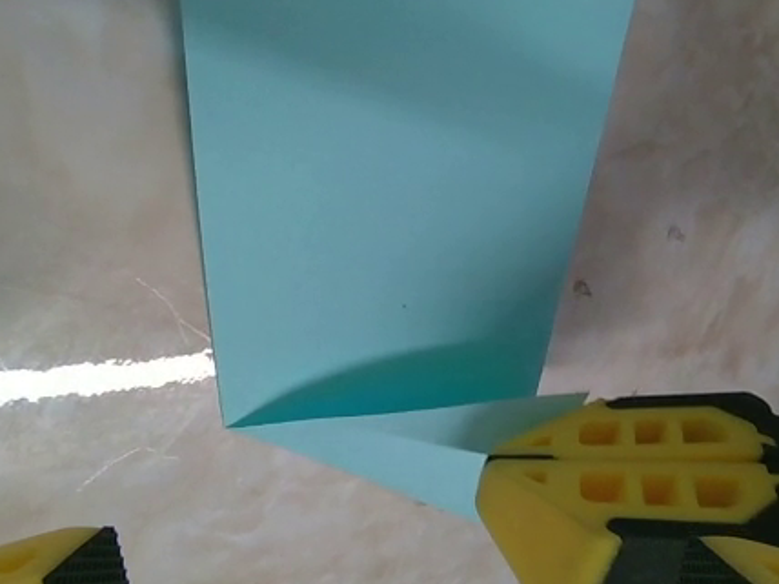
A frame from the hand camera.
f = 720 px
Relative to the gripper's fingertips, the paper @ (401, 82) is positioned 0mm to the left, 49mm up and 81mm forward.
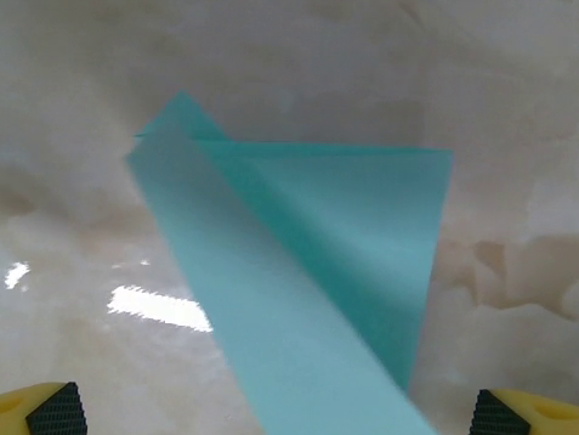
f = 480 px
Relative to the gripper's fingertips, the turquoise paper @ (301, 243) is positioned 6mm to the right, 13mm up and 47mm forward.
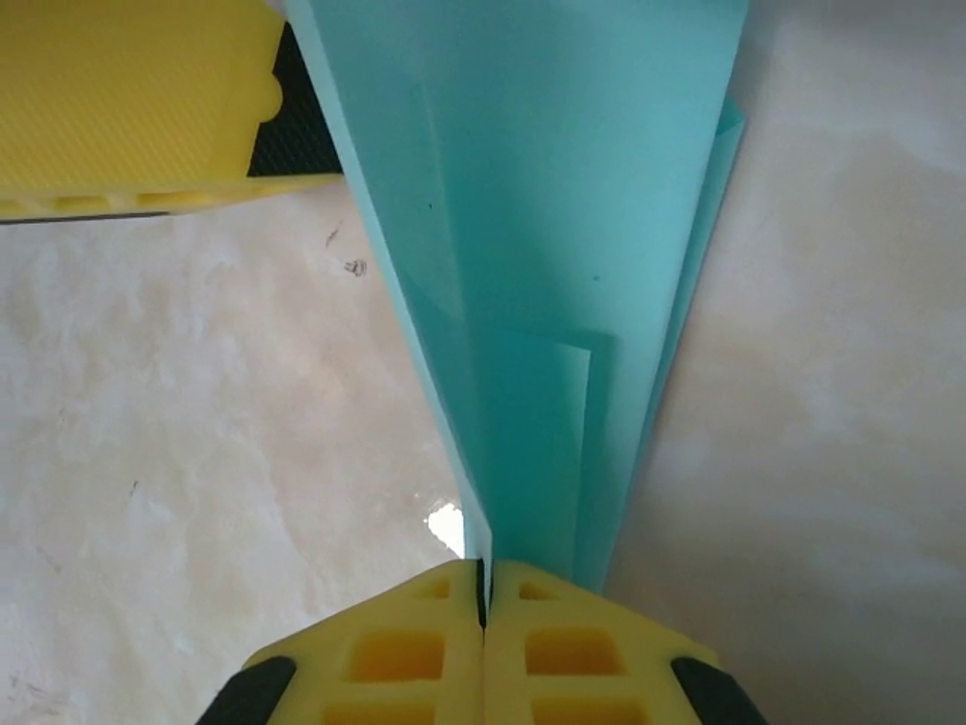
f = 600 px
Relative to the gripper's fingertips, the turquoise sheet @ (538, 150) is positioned 9mm to the right, 62mm up and 36mm forward.
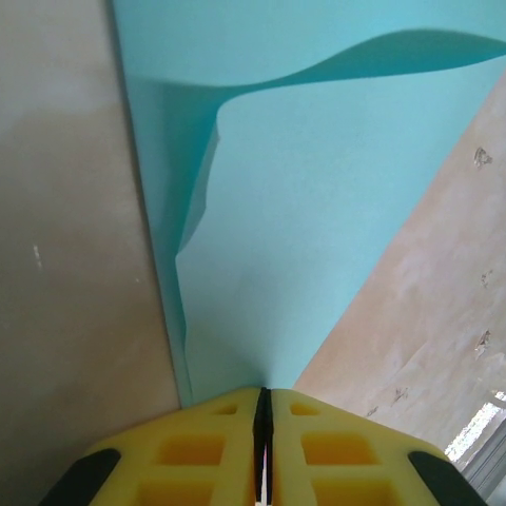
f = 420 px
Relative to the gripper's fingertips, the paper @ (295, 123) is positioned 5mm to the right, 61mm up and 4mm forward.
